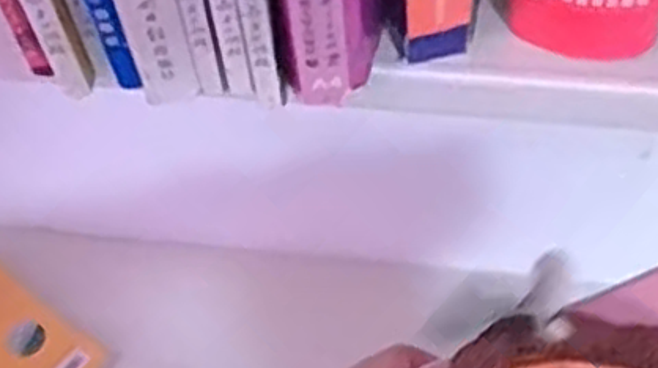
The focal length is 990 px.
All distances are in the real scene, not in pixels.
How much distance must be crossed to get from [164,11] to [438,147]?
434 millimetres

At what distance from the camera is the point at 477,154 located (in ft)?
2.149

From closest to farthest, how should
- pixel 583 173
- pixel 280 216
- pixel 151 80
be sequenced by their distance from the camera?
1. pixel 151 80
2. pixel 583 173
3. pixel 280 216

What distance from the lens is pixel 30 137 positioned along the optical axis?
2.391 ft

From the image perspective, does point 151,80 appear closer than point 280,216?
Yes

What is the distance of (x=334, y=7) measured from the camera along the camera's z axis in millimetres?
228

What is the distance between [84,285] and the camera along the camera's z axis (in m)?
0.788

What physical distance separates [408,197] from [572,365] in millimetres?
353

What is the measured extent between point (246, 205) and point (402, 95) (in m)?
0.474

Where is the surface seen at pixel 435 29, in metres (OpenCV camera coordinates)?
(0.028, -0.040, 0.254)

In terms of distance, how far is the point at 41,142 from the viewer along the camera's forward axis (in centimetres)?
73.1

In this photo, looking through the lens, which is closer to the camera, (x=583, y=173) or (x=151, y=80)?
(x=151, y=80)

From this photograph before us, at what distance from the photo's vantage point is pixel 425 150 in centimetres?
65.8

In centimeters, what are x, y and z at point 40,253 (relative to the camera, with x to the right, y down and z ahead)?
(-22.9, 5.5, 79.6)

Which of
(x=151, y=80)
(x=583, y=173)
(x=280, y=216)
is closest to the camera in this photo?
(x=151, y=80)

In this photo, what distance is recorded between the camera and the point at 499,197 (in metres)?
0.678

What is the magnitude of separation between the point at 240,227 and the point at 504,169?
21.4 centimetres

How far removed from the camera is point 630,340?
1.109 ft

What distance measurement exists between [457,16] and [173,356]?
55.4cm

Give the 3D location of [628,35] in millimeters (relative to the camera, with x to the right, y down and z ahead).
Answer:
(78, -39, 251)

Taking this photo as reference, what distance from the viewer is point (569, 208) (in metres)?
0.675

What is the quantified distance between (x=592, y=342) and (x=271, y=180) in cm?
39.6

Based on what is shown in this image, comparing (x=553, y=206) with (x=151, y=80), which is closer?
(x=151, y=80)
